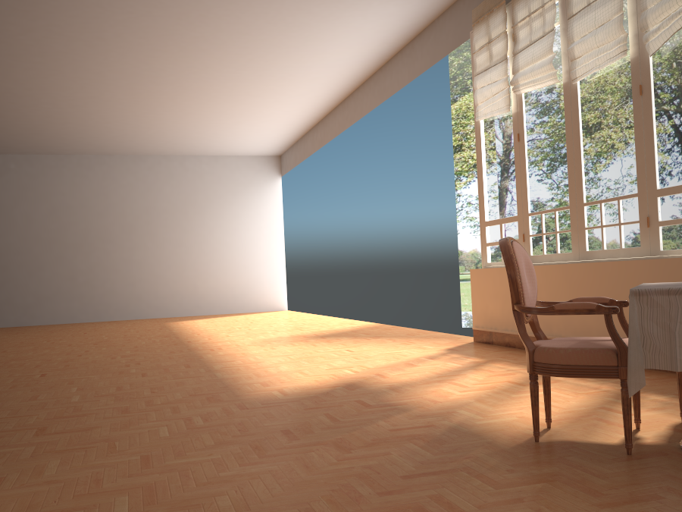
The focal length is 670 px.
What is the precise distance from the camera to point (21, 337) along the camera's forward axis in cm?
1145

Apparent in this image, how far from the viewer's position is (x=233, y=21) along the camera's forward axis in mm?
8333

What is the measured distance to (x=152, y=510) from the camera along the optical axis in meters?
2.30

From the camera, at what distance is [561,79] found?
19.9 ft

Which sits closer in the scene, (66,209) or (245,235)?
(66,209)

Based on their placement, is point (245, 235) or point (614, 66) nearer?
point (614, 66)

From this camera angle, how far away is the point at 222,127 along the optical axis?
1388cm

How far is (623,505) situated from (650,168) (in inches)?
140

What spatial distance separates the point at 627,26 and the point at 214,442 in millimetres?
4403

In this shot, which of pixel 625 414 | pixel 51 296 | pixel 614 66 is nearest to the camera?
pixel 625 414

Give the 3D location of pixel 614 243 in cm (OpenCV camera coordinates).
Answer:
(221, -10, 549)

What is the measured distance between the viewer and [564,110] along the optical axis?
604 centimetres

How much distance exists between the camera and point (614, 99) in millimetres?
5443

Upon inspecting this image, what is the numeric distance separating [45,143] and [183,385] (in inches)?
445

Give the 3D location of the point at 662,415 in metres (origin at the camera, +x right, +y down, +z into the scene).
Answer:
(1.63, 0.81, 3.44)

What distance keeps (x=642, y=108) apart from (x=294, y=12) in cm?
452

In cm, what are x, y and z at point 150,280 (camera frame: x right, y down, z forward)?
(-466, 59, 1629)

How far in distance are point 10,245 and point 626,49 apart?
46.6 feet

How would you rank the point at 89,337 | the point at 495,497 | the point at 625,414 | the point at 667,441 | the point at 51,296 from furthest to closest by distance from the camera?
the point at 51,296
the point at 89,337
the point at 667,441
the point at 625,414
the point at 495,497

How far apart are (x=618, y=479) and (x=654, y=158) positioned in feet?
10.8

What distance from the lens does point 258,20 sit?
27.4 feet

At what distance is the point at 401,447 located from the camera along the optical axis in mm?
3018

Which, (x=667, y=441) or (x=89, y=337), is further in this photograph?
(x=89, y=337)
